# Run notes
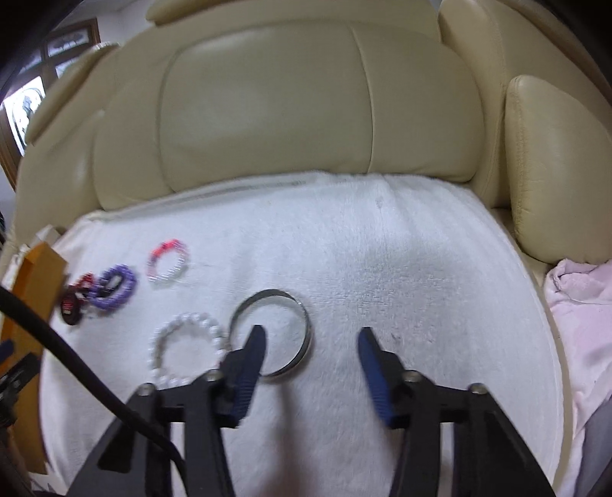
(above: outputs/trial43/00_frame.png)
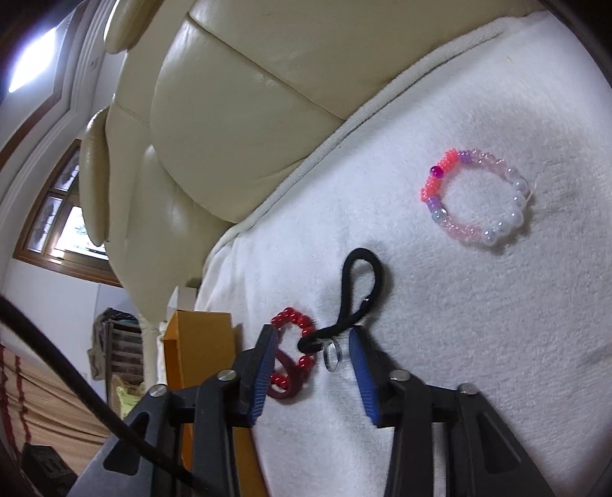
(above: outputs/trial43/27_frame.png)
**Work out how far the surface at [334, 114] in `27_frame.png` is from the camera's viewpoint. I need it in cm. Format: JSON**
{"answer_cm": 16.4}

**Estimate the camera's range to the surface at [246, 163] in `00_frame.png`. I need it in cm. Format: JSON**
{"answer_cm": 25.7}

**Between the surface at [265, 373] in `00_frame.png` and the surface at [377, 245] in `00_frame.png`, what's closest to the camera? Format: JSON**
{"answer": "surface at [265, 373] in `00_frame.png`"}

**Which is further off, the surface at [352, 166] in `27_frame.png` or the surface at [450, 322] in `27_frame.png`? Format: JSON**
{"answer": "surface at [352, 166] in `27_frame.png`"}

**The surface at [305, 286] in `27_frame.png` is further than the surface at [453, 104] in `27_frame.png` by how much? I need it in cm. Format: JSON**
{"answer_cm": 7.1}

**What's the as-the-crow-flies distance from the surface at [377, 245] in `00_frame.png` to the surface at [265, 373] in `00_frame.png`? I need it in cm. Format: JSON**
{"answer_cm": 13.4}

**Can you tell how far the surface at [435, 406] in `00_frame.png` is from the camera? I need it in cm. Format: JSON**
{"answer_cm": 6.0}

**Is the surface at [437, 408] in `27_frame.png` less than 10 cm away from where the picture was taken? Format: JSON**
{"answer": true}

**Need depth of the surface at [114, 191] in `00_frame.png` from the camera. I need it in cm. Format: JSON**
{"answer_cm": 28.2}

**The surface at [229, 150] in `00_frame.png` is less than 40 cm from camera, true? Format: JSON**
{"answer": true}

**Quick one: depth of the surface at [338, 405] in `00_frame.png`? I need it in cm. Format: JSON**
{"answer_cm": 12.3}

